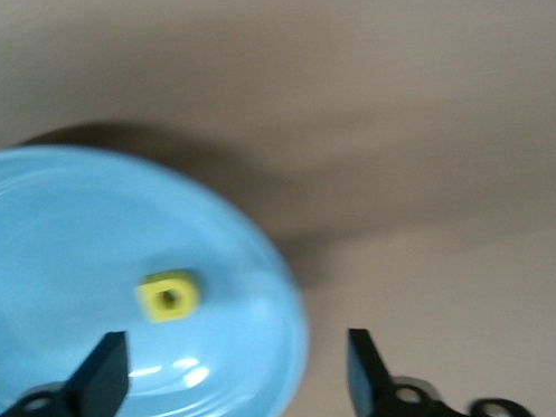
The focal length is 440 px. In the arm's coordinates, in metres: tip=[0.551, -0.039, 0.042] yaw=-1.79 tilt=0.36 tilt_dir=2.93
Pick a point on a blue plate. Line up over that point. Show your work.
Blue plate: at (253, 276)
Going straight down, the gripper lands at: (243, 275)
Error right in the image ≈ 0.005 m
Error up in the image ≈ 0.000 m
Image right, in the arm's axes = (cos(yaw), sin(yaw)) = (cos(-1.79), sin(-1.79)) = (-0.217, -0.976)
Image up, in the arm's axes = (-sin(yaw), cos(yaw)) = (0.976, -0.217)
Move = error right × image right + error up × image up = 0.005 × (-0.217, -0.976) + 0.000 × (0.976, -0.217) = (-0.001, -0.005) m
Goal = tip + move = (0.551, -0.039) + (-0.001, -0.005) = (0.550, -0.044) m
Length of the move = √((-0.001)² + (-0.005)²) = 0.005 m
Lined up to begin with (within 0.02 m)? 0.005 < 0.02, so yes
